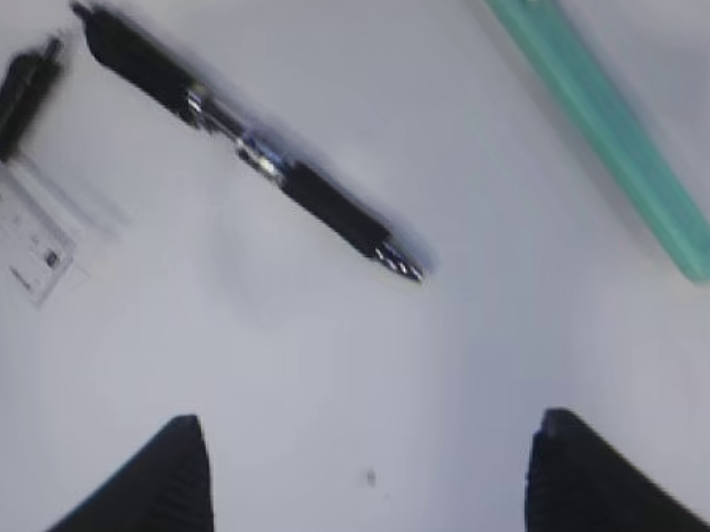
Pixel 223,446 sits 29 centimetres from the camera.
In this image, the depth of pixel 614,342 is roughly 24 centimetres.
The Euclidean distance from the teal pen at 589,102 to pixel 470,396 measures 10 centimetres.
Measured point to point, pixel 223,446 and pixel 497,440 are 10 centimetres apart.
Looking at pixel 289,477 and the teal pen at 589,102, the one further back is pixel 289,477.
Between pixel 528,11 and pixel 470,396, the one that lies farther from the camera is pixel 470,396.
